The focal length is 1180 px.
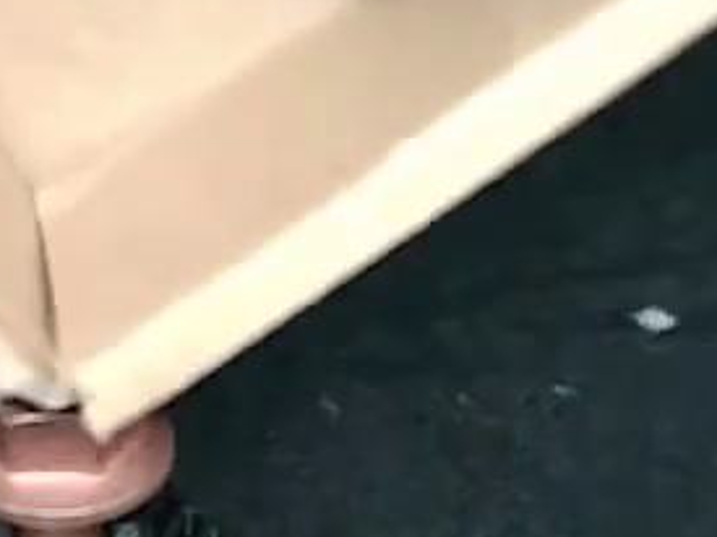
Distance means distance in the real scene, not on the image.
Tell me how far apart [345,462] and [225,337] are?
68 mm

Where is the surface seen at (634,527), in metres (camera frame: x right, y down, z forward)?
(0.043, 0.041, 0.194)

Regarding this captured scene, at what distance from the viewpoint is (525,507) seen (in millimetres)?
189

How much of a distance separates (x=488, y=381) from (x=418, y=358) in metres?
0.011

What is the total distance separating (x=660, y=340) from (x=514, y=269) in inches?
1.02

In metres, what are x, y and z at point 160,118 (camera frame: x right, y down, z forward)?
(-0.025, -0.019, 0.149)

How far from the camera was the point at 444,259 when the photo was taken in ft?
0.571

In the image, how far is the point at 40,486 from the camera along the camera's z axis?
0.380 ft

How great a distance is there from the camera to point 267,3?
0.485ft

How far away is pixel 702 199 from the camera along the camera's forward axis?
0.592 feet

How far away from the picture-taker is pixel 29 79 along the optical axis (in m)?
0.144

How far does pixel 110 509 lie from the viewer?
119mm

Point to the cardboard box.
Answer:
[48,259]

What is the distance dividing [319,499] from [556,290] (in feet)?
0.153

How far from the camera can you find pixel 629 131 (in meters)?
0.175
